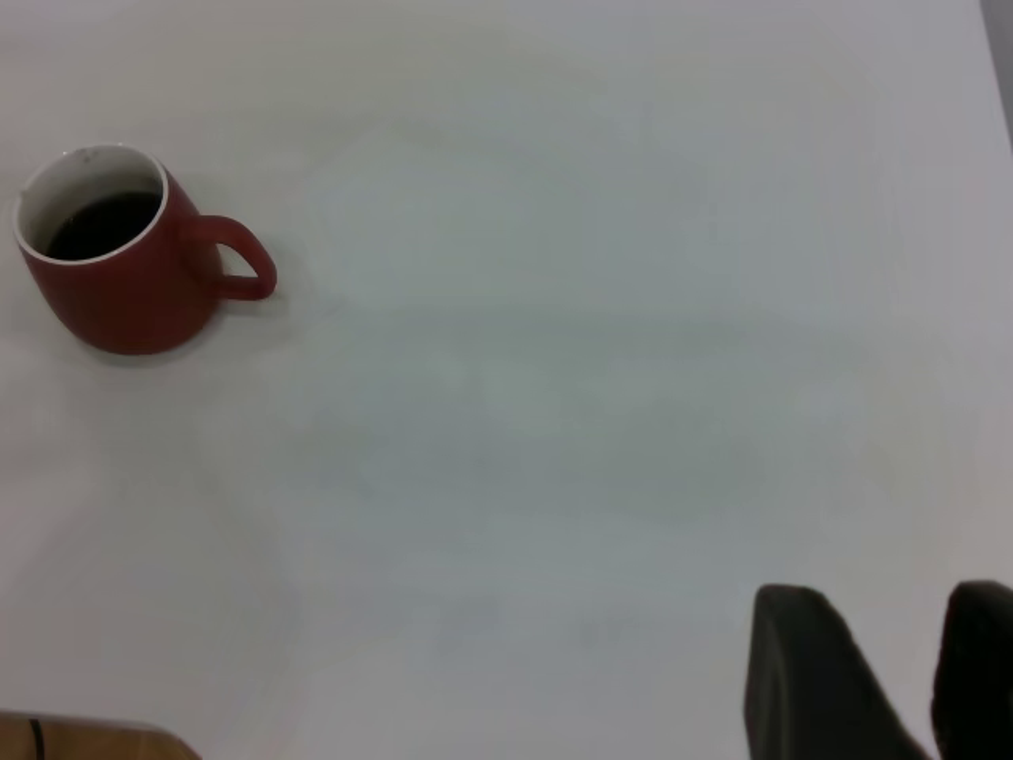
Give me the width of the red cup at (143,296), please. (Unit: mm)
92 mm.
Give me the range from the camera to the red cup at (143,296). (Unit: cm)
52.8 cm.
